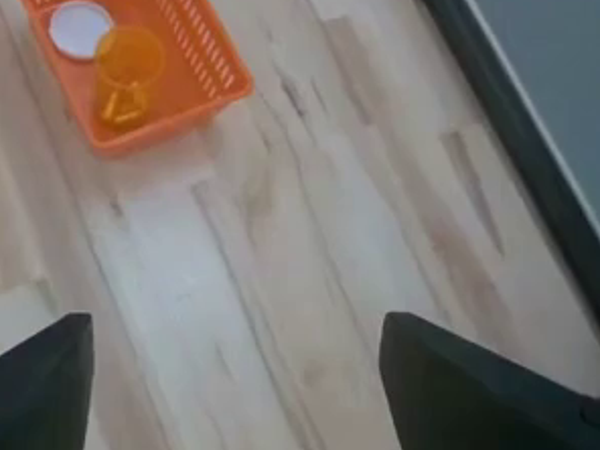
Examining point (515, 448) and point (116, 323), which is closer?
point (515, 448)

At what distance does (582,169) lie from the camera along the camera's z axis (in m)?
1.69

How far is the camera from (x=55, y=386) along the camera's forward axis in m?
0.08

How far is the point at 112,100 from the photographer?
42.7cm

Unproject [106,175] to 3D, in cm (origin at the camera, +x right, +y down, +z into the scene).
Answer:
(-13.0, -3.3, 42.6)

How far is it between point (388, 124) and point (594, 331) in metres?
0.21

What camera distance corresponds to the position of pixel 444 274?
48.8 centimetres

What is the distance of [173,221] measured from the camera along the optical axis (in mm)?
433

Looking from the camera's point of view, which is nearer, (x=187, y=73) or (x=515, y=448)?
(x=515, y=448)

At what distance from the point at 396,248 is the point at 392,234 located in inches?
0.42

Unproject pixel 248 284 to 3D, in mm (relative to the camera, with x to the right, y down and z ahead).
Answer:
(-36, 40, 437)

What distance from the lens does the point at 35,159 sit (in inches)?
16.26

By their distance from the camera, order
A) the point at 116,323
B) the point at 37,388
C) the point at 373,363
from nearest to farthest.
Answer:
the point at 37,388 → the point at 116,323 → the point at 373,363

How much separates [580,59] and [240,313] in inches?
64.25

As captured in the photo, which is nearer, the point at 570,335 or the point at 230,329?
the point at 230,329

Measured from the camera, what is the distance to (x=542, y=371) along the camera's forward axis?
0.49 m

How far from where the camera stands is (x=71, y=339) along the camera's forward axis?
0.09 m

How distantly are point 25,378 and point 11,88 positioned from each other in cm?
40.1

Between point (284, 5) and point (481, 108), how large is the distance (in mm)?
173

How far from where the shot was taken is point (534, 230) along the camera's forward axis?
1.722 ft

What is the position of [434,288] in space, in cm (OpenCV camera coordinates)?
(9.0, 4.5, 48.2)

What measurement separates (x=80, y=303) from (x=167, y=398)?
80mm

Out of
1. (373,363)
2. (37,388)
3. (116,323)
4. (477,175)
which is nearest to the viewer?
(37,388)
